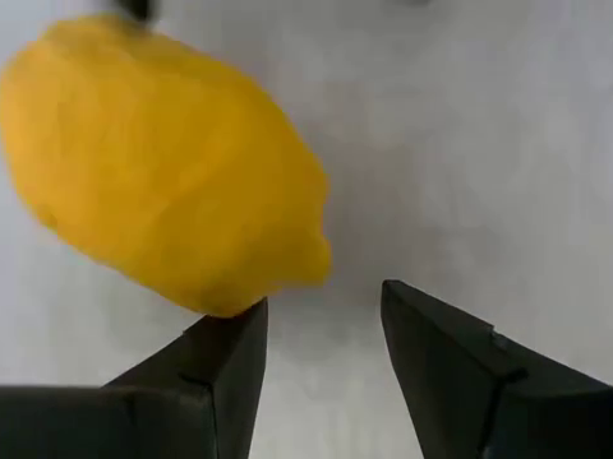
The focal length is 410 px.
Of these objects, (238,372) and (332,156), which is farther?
(332,156)

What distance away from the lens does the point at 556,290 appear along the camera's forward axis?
0.394 ft

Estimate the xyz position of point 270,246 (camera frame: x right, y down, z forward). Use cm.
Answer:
(-0.7, 0.3, 7.7)

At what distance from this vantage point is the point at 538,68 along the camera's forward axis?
11.2 cm

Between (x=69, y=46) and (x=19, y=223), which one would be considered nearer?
(x=69, y=46)

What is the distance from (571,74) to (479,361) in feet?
0.294

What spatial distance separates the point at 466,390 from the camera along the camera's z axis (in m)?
0.067

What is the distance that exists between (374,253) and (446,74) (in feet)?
0.166

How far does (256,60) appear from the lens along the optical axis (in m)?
0.106

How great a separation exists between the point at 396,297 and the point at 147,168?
0.061m

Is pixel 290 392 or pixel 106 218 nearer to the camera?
pixel 106 218

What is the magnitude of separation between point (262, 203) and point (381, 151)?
50 millimetres

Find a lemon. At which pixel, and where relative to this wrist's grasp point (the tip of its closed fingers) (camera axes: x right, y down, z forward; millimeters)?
(161, 166), offset (-29, -31, -42)

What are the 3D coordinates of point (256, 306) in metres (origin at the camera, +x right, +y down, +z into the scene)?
(-0.011, 0.016, 0.087)

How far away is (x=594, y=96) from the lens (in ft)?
0.375

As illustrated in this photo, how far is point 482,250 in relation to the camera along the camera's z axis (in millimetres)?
117

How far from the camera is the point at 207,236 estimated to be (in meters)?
0.072

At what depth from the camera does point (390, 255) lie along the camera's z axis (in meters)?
0.115
